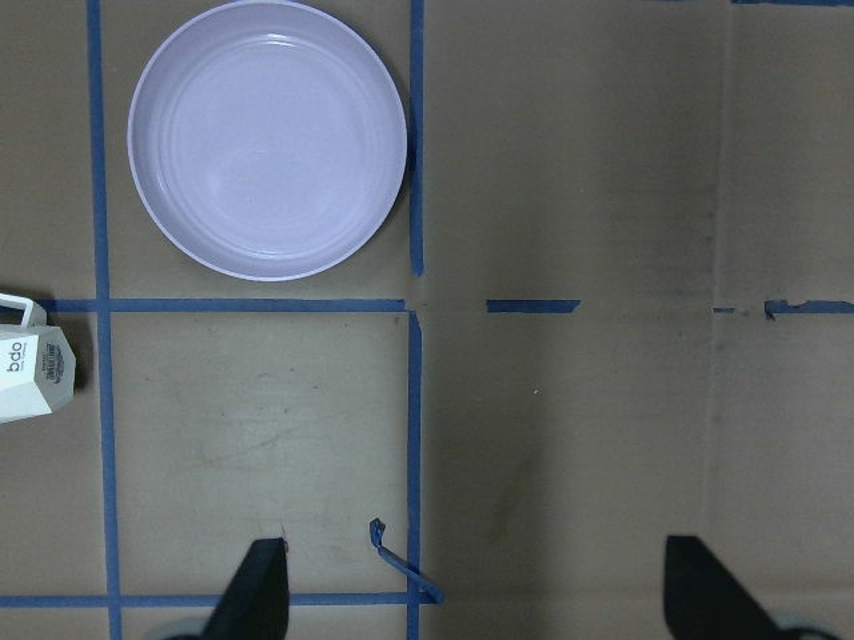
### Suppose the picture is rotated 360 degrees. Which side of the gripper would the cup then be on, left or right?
left

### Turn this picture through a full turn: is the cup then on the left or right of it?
left

